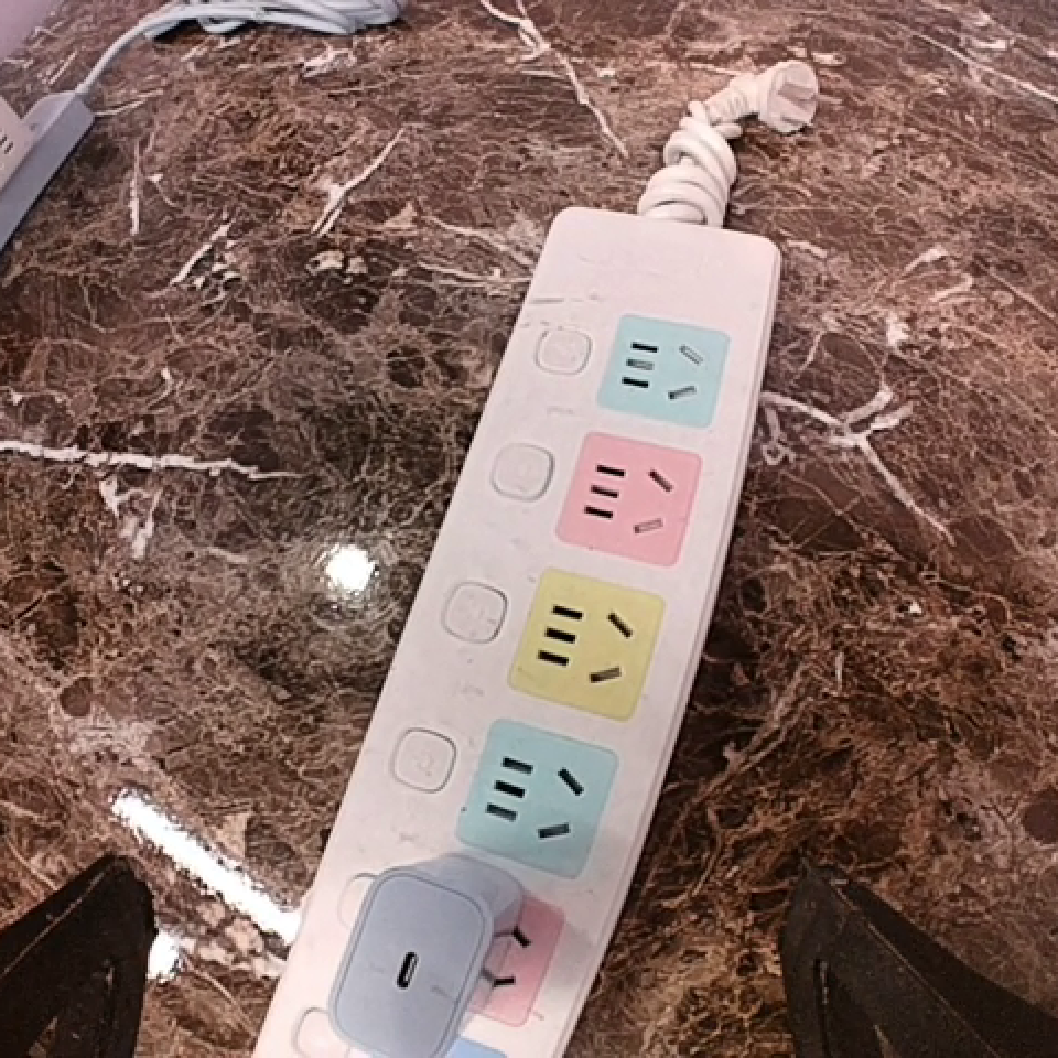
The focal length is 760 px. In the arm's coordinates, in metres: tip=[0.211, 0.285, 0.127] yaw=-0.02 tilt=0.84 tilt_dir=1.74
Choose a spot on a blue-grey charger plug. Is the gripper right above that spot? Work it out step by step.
Blue-grey charger plug: at (433, 970)
Going straight down, the gripper lands at: (544, 868)
Error right in the image ≈ -0.018 m
Error up in the image ≈ -0.018 m
Image right, in the arm's axes = (cos(yaw), sin(yaw)) = (cos(-0.02), sin(-0.02)) = (1.000, -0.020)
Image up, in the arm's axes = (-sin(yaw), cos(yaw)) = (0.020, 1.000)
Move = error right × image right + error up × image up = -0.018 × (1.000, -0.020) + (-0.018) × (0.020, 1.000) = (-0.018, -0.018) m
Target = tip + move = (0.211, 0.285) + (-0.018, -0.018) = (0.193, 0.267) m
Distance to move = √((-0.018)² + (-0.018)²) = 0.025 m
Lined up (within 0.02 m)? 0.025 ≥ 0.02, so no
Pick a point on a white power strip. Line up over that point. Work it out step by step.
White power strip: at (642, 530)
Going straight down, the gripper lands at: (544, 868)
Error right in the image ≈ 0.029 m
Error up in the image ≈ 0.087 m
Image right, in the arm's axes = (cos(yaw), sin(yaw)) = (cos(-0.02), sin(-0.02)) = (1.000, -0.020)
Image up, in the arm's axes = (-sin(yaw), cos(yaw)) = (0.020, 1.000)
Move = error right × image right + error up × image up = 0.029 × (1.000, -0.020) + 0.087 × (0.020, 1.000) = (0.031, 0.086) m
Target = tip + move = (0.211, 0.285) + (0.031, 0.086) = (0.242, 0.371) m
Distance to move = √(0.031² + 0.086²) = 0.091 m
Already lined up (within 0.02 m)? 0.091 ≥ 0.02, so no
